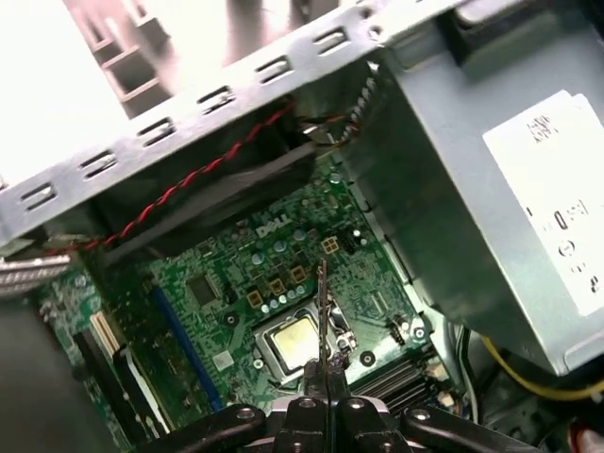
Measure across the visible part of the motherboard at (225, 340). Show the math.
True span: about 24.6 cm
Opposite edges: (91, 395), (397, 271)
Span in pixels = sqrt((397 - 91)^2 + (395 - 271)^2) = 330 px
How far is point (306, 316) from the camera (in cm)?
27.4
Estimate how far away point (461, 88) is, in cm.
14.0
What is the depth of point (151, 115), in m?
0.123
